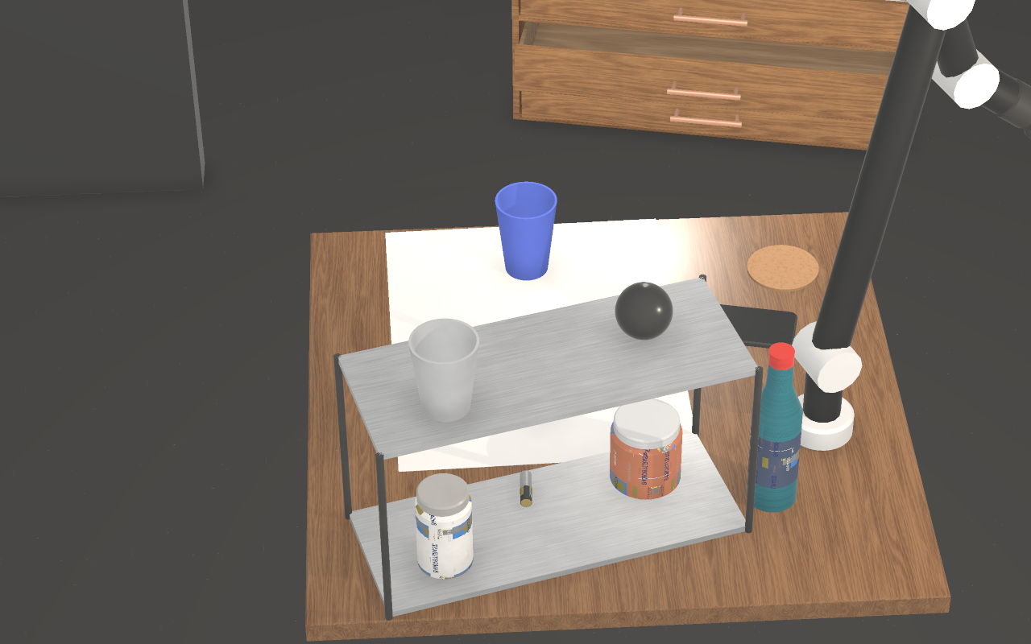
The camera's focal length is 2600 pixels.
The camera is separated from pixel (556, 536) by ten feet.
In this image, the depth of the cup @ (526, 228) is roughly eleven feet.
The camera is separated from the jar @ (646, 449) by ten feet.
